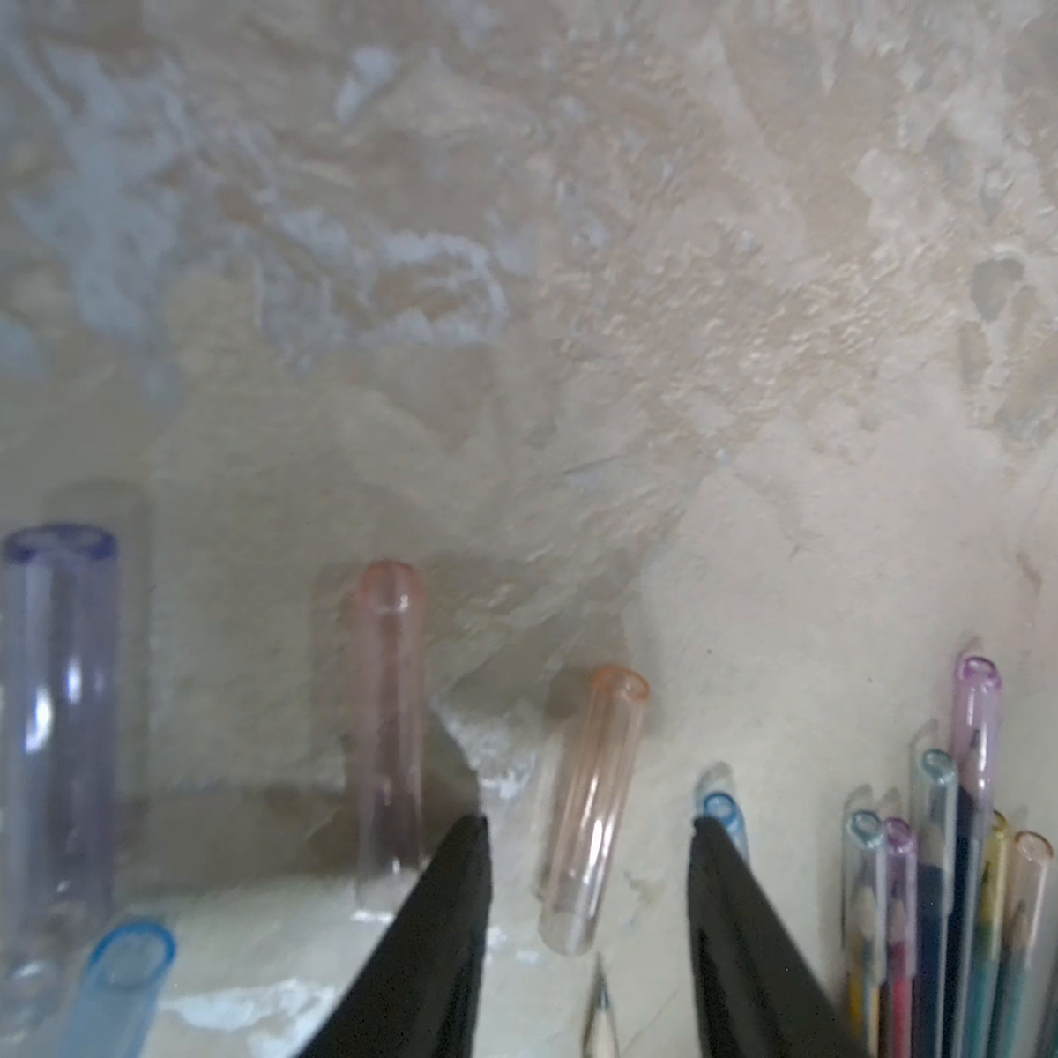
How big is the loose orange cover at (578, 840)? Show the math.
Actual span ≈ 5.3 cm
Edges: (553, 951), (619, 665)
Apparent span = √((619 - 553)² + (951 - 665)²) = 294 px
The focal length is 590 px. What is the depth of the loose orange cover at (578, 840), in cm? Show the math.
Depth = focal length × actual span / apparent span = 590 × 5.3 / 294 = 10.6 cm
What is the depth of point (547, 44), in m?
0.08
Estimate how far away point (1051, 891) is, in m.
0.20
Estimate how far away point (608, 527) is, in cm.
9.6
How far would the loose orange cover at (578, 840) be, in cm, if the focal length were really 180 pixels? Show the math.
Depth = focal length × actual span / apparent span = 180 × 5.3 / 294 = 3.2 cm
